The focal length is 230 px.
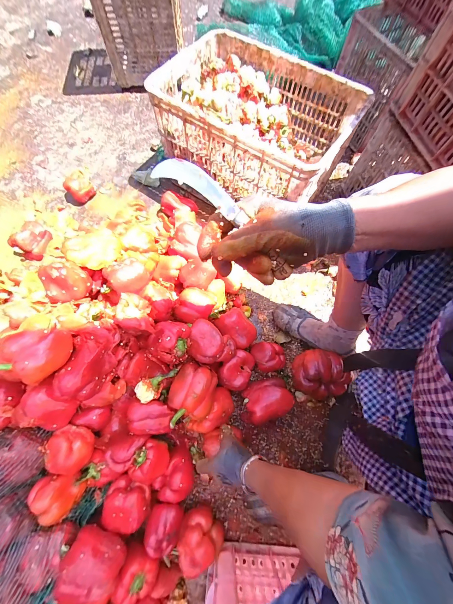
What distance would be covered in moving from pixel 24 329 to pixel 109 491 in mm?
370

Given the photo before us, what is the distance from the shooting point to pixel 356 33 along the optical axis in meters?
0.79

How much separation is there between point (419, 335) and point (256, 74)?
0.84 m

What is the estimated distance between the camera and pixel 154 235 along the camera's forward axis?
0.72 metres

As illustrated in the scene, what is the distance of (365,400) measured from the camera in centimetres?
38.9

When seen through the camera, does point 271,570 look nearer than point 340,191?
Yes

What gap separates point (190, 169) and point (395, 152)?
2.292 ft

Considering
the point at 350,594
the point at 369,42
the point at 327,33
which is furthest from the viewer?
the point at 327,33

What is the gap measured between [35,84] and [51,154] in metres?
0.48

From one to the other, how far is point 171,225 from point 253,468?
65.4 centimetres

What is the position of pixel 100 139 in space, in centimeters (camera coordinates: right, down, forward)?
(-52.2, -67.1, 96.9)

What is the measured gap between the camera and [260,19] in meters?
1.08

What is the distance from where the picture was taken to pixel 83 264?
0.49 m

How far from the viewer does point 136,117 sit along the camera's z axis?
1.01 metres

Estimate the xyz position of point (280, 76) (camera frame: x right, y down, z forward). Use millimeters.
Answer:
(162, -672, 700)

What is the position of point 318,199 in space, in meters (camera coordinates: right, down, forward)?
(0.345, -0.382, 0.876)

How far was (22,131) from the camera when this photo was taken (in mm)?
976

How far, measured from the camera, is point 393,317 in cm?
35.3

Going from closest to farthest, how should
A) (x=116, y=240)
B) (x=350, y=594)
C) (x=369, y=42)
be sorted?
(x=350, y=594)
(x=116, y=240)
(x=369, y=42)

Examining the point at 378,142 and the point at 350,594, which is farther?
the point at 378,142

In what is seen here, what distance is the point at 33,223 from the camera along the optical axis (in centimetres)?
75.0

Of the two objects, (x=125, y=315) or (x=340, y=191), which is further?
(x=340, y=191)

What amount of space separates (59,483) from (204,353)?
361mm
